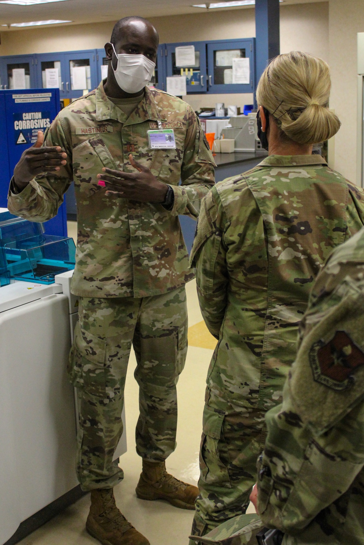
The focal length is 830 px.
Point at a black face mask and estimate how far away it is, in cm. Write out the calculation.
Location: (261, 132)
Edges: (263, 108), (264, 148)
Apparent size = sqrt((264 - 263)^2 + (148 - 108)^2) = 40 px
True size ≈ 12.4 cm
Distance from the camera = focal length * true size / apparent size = 830 * 12.4 / 40 = 257.3 cm
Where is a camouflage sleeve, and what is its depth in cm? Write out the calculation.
Location: (211, 262)
Edges: (210, 192), (214, 336)
Apparent size = sqrt((214 - 210)^2 + (336 - 192)^2) = 144 px
True size ≈ 44.3 cm
Distance from the camera = focal length * true size / apparent size = 830 * 44.3 / 144 = 255.3 cm
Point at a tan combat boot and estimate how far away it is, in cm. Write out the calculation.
Location: (164, 486)
Edges: (140, 474), (194, 500)
Apparent size = sqrt((194 - 140)^2 + (500 - 474)^2) = 60 px
True size ≈ 25.5 cm
Distance from the camera = focal length * true size / apparent size = 830 * 25.5 / 60 = 352.8 cm
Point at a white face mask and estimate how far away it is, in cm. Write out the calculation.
Location: (133, 71)
Edges: (111, 44), (144, 86)
Apparent size = sqrt((144 - 111)^2 + (86 - 44)^2) = 53 px
True size ≈ 20.2 cm
Distance from the camera = focal length * true size / apparent size = 830 * 20.2 / 53 = 316.3 cm
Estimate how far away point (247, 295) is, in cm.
251.3
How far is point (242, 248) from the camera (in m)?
2.461
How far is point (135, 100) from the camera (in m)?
3.191
